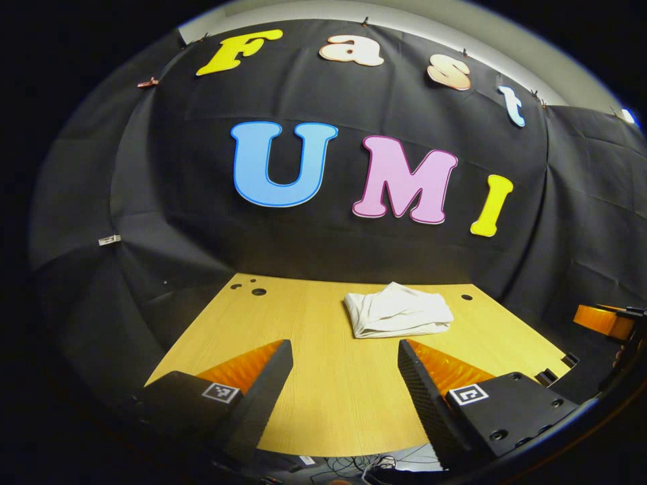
Compute the depth of the table seen at [321, 383] in camera coordinates. A rough figure will do. Reply in plain English.
As far as I can tell, the table seen at [321, 383] is 388 mm from the camera.

ok so point [503, 362] and point [399, 143], which one is further away from the camera in this shot
Reply in plain English.
Between point [503, 362] and point [399, 143], the one lying at greater depth is point [399, 143].

Point [393, 170] — depth? A rough figure will do. Reply in plain English.
The image puts point [393, 170] at a depth of 655 mm.

From the camera, how far is point [355, 209]? A rough figure will do. Reply in plain English.
From the viewpoint of this photo, point [355, 209] is 713 mm away.

What's the z-distance of point [486, 139] from the camera? A rough figure will do. Reply in plain English.
The image puts point [486, 139] at a depth of 570 mm.

In this picture, how far from the camera is point [346, 161]? A rough figure will do. Reply in plain English.
Relative to the camera, point [346, 161] sits at a depth of 645 mm.

distance camera point [348, 182]
A rough figure will do. Reply in plain English.
The camera is separated from point [348, 182] by 676 mm.

